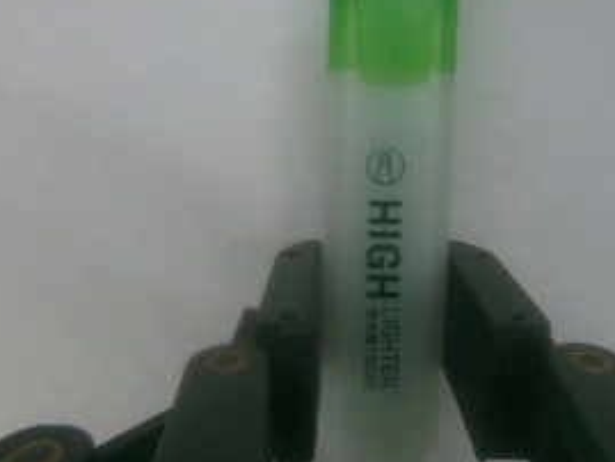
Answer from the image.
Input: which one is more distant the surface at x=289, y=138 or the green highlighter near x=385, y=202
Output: The surface at x=289, y=138
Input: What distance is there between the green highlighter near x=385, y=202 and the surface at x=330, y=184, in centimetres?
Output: 1.1 cm
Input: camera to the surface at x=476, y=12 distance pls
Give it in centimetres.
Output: 12.1 cm
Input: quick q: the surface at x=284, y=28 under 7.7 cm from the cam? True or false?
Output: False
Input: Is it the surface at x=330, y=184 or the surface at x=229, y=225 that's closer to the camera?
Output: The surface at x=330, y=184
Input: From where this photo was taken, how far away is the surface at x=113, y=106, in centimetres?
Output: 13.1 cm
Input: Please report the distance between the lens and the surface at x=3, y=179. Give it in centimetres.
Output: 13.5 cm
